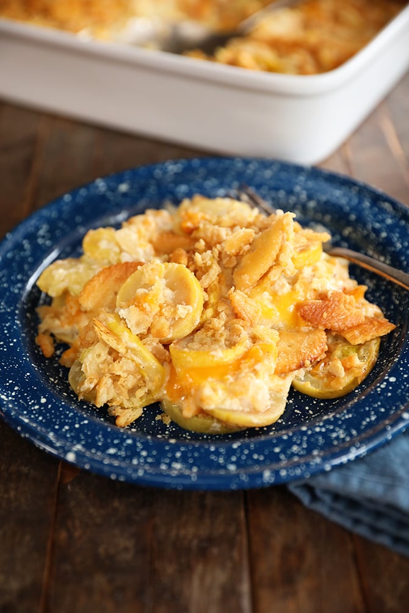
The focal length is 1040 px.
Roughly how long would you say the sliced yellow squash at 339,369 is? Answer in centimetres. Just the number. 4.9
